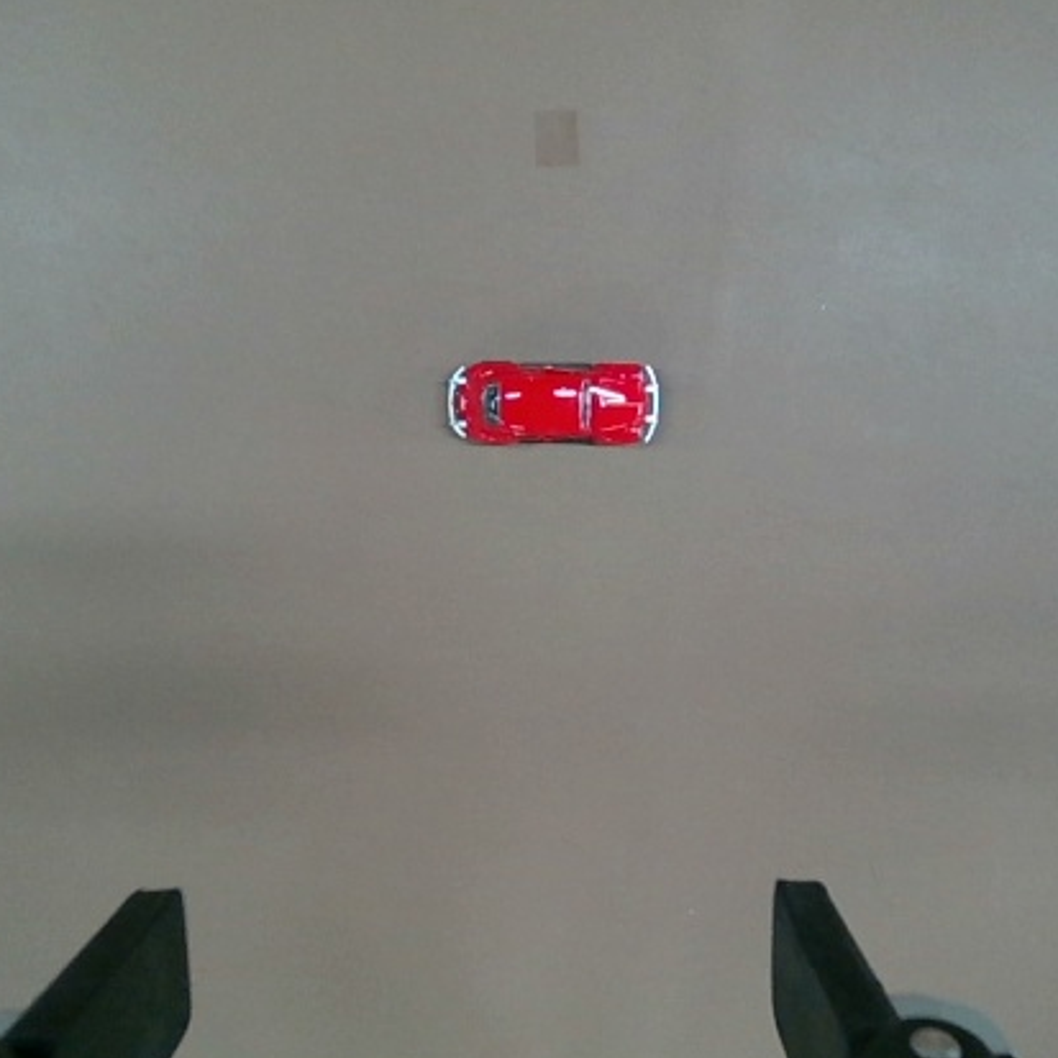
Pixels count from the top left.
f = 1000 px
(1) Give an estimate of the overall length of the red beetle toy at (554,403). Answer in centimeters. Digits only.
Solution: 11.9
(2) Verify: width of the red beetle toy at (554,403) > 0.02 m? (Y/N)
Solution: Y
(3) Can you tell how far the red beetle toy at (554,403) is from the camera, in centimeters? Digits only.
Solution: 53.9
